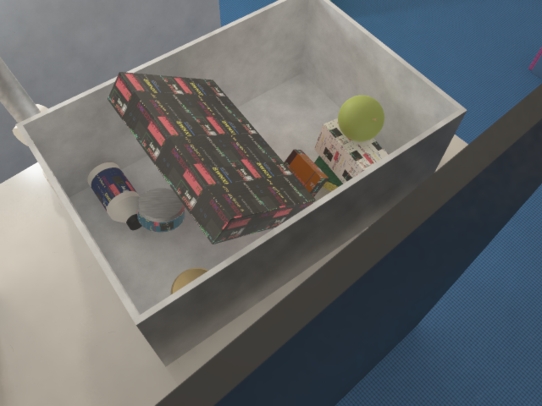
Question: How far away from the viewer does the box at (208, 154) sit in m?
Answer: 0.711

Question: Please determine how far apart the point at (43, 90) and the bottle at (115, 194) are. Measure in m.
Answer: 0.597

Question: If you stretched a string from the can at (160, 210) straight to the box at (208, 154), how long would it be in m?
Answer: 0.195

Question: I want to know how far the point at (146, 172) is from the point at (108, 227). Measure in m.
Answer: 0.138

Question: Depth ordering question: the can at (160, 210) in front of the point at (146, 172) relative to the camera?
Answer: Yes

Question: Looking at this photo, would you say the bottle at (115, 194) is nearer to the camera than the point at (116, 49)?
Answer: Yes

